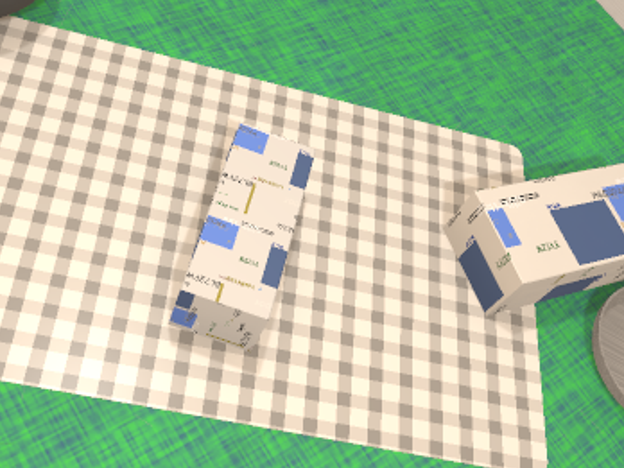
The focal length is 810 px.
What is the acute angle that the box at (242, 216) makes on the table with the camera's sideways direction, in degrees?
78°.
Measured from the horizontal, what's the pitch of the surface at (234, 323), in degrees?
90°.
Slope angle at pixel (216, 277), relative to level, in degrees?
0°.
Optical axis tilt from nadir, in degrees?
36°.
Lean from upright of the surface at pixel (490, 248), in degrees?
0°.
